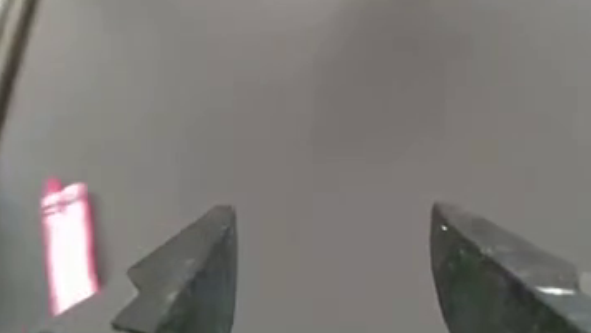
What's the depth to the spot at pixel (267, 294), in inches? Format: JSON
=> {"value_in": 9}
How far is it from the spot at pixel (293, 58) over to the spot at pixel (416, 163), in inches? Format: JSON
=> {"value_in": 4}
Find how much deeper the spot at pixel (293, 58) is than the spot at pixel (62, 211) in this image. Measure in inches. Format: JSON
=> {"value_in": 2}
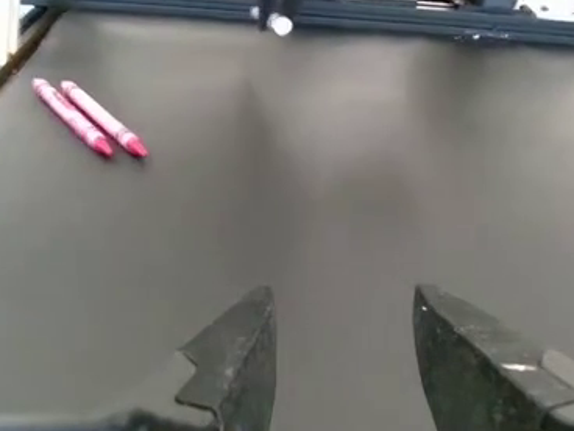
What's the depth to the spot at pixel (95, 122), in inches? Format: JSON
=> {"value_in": 12}
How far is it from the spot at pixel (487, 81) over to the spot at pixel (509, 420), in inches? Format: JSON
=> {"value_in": 14}
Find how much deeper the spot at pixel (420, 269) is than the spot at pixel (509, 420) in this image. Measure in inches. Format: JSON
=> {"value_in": 6}
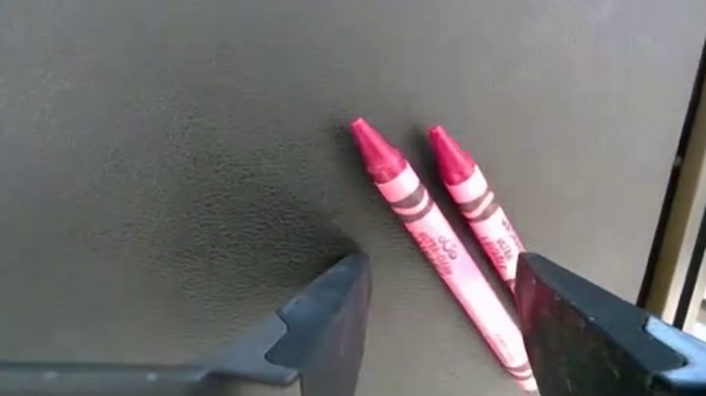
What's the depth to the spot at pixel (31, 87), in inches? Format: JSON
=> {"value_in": 3}
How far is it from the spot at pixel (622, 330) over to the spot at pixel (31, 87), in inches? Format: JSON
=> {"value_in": 4}
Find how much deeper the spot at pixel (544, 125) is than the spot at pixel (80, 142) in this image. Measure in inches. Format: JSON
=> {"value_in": 1}
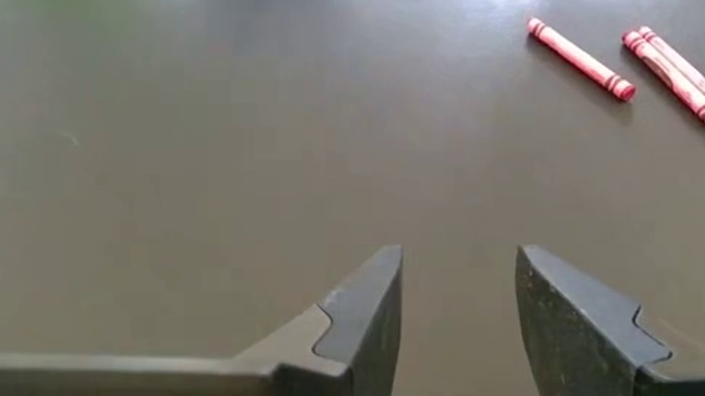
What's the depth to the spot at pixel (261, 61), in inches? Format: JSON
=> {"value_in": 12}
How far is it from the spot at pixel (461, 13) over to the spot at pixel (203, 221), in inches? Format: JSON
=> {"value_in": 8}
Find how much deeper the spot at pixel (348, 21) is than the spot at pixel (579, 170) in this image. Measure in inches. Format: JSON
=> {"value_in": 4}
